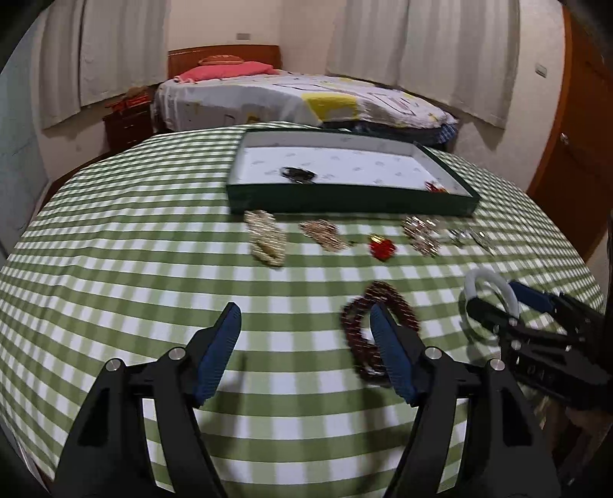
- Depth estimate for pixel (x=429, y=174), please. Measure in inches. Number only.
= 14.6
- Estimate the distance that separates pixel (x=373, y=436) and pixel (x=346, y=157). Measure in inches. Number only.
= 14.9
- Report the depth value at pixel (x=461, y=180). Measure in inches. Number only.
= 11.7
